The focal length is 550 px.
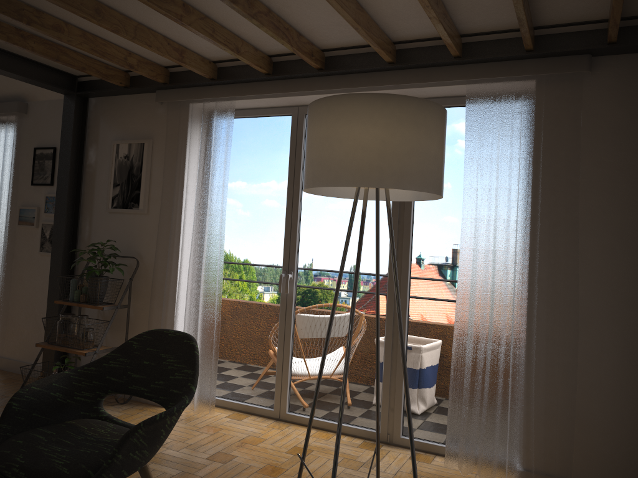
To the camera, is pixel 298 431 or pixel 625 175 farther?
pixel 298 431

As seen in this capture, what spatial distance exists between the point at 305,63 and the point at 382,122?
2.16 m

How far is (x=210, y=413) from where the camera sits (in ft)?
12.5

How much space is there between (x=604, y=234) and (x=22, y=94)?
472cm

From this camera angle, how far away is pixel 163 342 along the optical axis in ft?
8.25

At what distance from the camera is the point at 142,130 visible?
14.2ft

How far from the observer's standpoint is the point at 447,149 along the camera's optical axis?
3.53m

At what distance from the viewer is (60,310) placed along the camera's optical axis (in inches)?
175

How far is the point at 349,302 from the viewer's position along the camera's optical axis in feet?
12.3

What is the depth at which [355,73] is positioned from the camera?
11.5 ft

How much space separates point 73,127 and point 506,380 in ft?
12.1

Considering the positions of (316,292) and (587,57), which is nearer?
(587,57)

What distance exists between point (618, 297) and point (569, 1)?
1.51 m

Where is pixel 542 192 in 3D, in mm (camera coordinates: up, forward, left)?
(125, 3006, -1220)

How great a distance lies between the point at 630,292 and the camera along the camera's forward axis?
112 inches

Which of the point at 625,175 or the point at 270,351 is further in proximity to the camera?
the point at 270,351

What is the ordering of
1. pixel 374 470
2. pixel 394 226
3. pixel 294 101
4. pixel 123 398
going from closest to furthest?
pixel 374 470 → pixel 394 226 → pixel 294 101 → pixel 123 398

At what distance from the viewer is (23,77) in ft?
13.2

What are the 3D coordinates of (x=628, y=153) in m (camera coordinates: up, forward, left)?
(0.33, 2.89, -1.62)

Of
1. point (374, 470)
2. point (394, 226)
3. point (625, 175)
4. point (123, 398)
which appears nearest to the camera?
point (625, 175)

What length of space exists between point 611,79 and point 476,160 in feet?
2.65

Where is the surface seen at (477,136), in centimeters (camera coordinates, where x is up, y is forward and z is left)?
(46, 321, -92)

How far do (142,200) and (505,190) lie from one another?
105 inches
